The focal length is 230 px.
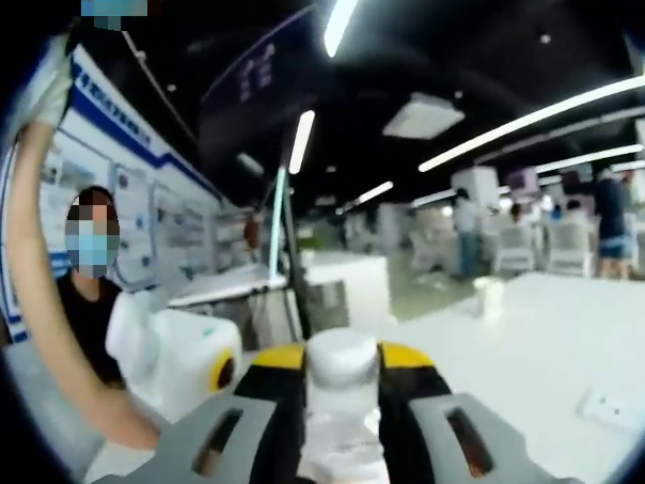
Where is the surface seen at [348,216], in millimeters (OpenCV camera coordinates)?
(559, -551, 4831)

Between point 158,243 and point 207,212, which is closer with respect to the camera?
point 158,243

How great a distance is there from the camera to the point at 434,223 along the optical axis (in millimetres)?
3820

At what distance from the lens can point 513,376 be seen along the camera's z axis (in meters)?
0.189

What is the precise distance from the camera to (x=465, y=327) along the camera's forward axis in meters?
0.390

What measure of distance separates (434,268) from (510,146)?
3.146 m

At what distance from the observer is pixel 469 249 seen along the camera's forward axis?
2840 mm

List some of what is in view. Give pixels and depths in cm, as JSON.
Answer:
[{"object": "white cap", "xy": [342, 363], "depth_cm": 8.7}]

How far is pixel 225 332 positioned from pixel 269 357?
3.5cm

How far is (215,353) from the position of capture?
9.7 centimetres

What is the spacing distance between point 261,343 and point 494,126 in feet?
14.877

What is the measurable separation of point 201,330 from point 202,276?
12.098ft

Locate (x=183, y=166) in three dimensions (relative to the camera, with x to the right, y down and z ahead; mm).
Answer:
(-2303, -1233, 3065)

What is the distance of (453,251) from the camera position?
3161 millimetres

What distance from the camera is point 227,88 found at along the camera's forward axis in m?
0.586

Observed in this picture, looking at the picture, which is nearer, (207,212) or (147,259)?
(147,259)

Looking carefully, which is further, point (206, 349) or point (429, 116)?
point (429, 116)

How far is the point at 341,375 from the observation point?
0.283ft
